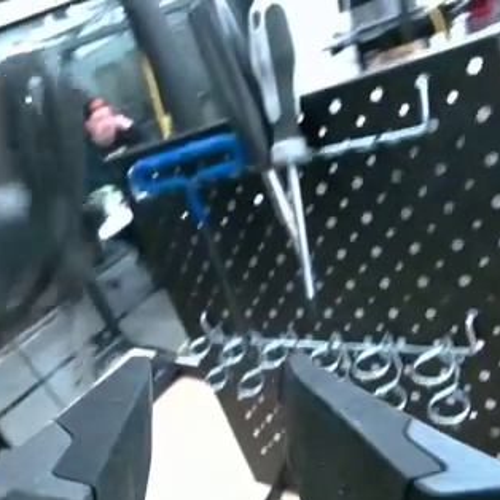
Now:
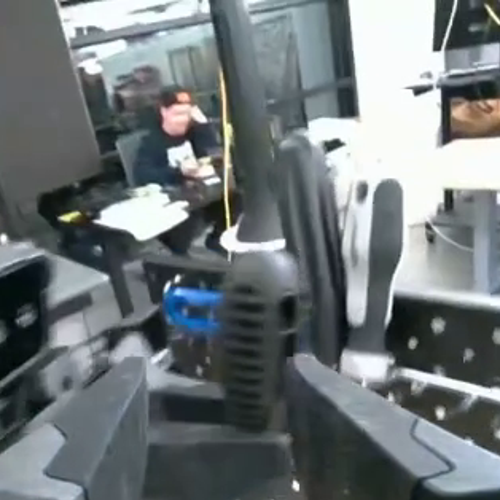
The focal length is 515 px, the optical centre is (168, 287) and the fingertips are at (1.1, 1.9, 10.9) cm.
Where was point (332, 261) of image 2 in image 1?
[248, 81]
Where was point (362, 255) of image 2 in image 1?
[267, 65]
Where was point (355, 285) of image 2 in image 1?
[268, 91]
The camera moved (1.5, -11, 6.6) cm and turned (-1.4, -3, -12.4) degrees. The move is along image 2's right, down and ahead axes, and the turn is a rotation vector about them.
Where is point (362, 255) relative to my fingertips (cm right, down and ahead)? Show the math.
In image 1: (267, 65)
Lens distortion: small
Corrected for the turn = (267, 65) rotated by (1.4, 3, 12.4) degrees = (344, 77)
Parallax in y = 77 - 255 = -178 px
Pixels from centre = 77 - 287 = -210 px
Depth = (focal length × move down - pixels from centre × move ahead) / parallax = (515 × (-11) - (-210) × 6.6) / (-178) = (-5665 - (-1386)) / (-178) = -4279 / (-178) = 24.0 cm
Right of the camera = (x - centre x) × depth / focal length = (362 - 168) × 24.0 / 515 = 9.0 cm
Down from the camera = (y - centre y) × depth / focal length = (255 - 287) × 24.0 / 515 = -1.5 cm
Offset = (right, down, depth) - fingertips = (9.0, -1.5, 24.0) - (1.1, 1.9, 10.9) = (7.9, -3.4, 13.1) cm
Between the fingers? no
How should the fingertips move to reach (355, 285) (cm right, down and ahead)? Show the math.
In image 1: (268, 91)
Lens distortion: small
Corrected for the turn = (268, 91) rotated by (1.4, 3, 12.4) degrees = (339, 103)
Parallax in y = 103 - 285 = -182 px
Pixels from centre = 103 - 287 = -184 px
Depth = (focal length × move down - pixels from centre × move ahead) / parallax = (515 × (-11) - (-184) × 6.6) / (-182) = (-5665 - (-1214.4)) / (-182) = -4450.6 / (-182) = 24.5 cm
Right of the camera = (x - centre x) × depth / focal length = (355 - 168) × 24.5 / 515 = 8.9 cm
Down from the camera = (y - centre y) × depth / focal length = (285 - 287) × 24.5 / 515 = -0.1 cm
Offset = (right, down, depth) - fingertips = (8.9, -0.1, 24.5) - (1.1, 1.9, 10.9) = (7.8, -2.0, 13.6) cm
Between the fingers? no
